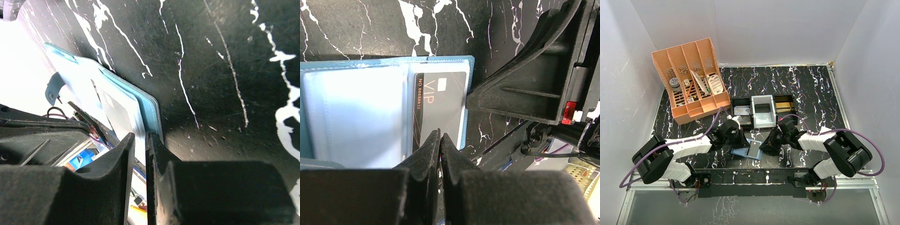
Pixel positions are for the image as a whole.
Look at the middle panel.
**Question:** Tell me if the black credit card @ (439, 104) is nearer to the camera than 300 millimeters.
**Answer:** Yes

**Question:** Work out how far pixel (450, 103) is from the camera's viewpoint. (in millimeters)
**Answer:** About 174 millimeters.

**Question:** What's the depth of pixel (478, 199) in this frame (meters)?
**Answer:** 0.031 meters or so.

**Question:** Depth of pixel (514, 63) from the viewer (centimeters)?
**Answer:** Approximately 17.5 centimeters.

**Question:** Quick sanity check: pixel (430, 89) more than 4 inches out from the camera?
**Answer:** Yes

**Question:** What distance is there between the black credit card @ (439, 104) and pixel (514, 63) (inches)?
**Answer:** The distance is about 3.0 inches.

